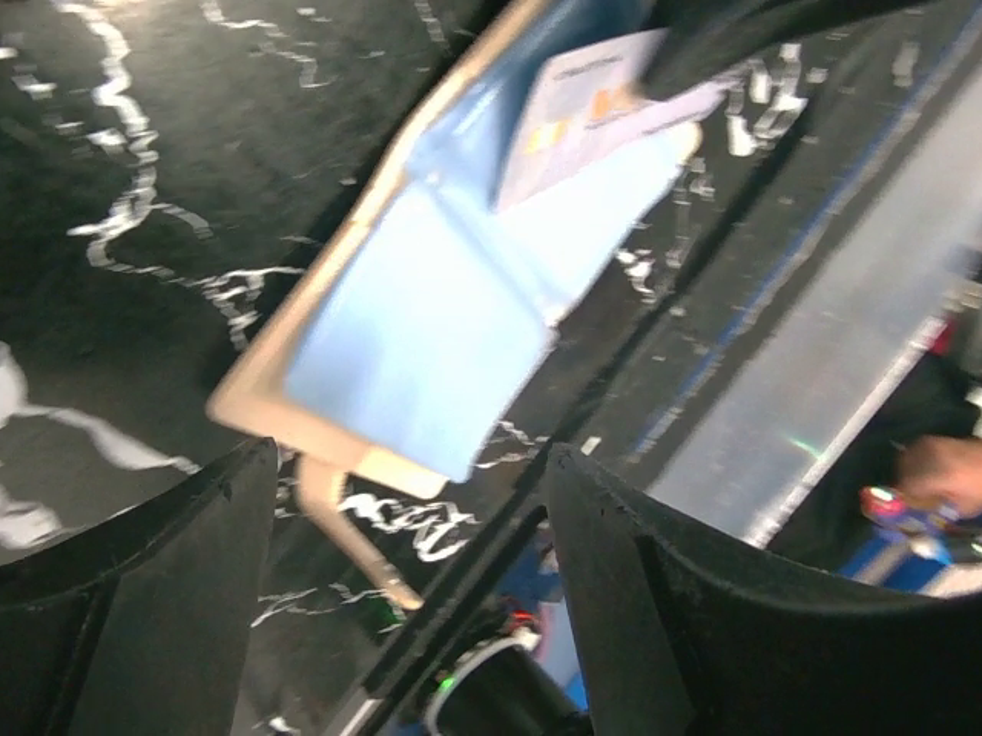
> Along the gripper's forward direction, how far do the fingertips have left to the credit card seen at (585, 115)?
7.7 centimeters.
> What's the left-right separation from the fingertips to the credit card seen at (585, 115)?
Right by 4.5 centimeters.
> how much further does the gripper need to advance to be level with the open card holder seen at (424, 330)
4.4 centimeters.
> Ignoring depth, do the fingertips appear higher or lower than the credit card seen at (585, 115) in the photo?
Lower.
